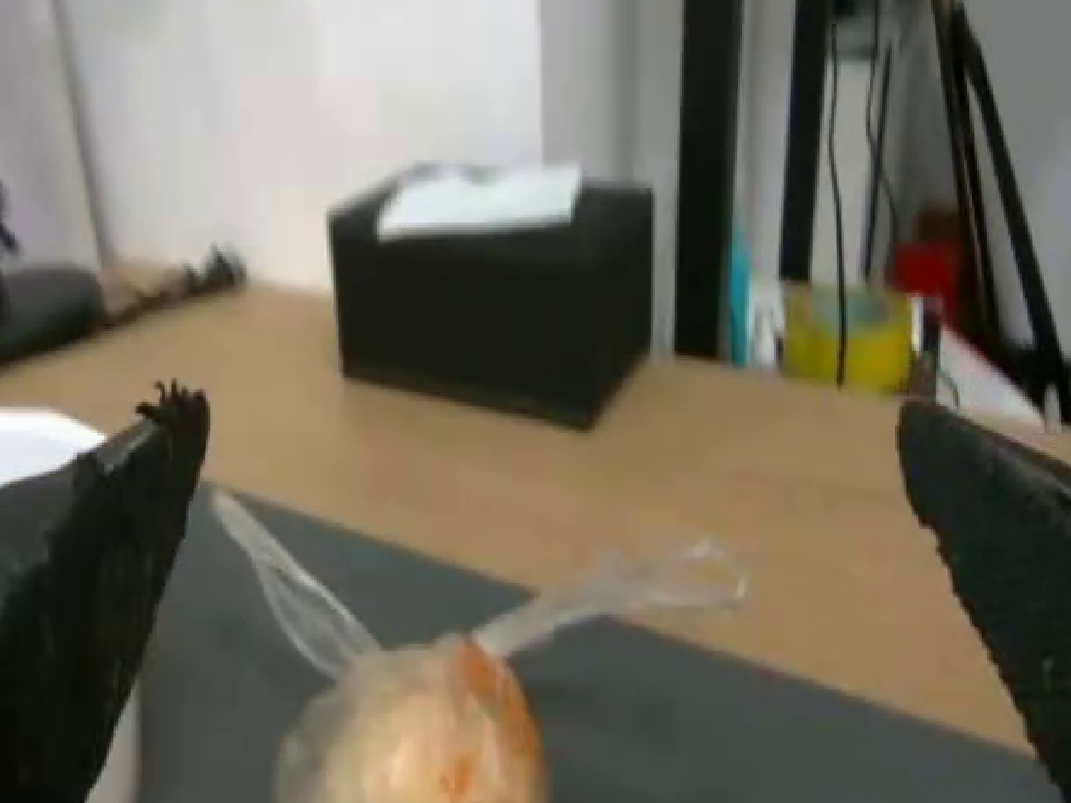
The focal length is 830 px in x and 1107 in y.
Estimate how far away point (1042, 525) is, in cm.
9.3
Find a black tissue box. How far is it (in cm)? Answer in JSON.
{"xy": [527, 323], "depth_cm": 52.2}
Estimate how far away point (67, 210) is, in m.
0.863
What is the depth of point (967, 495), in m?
0.108
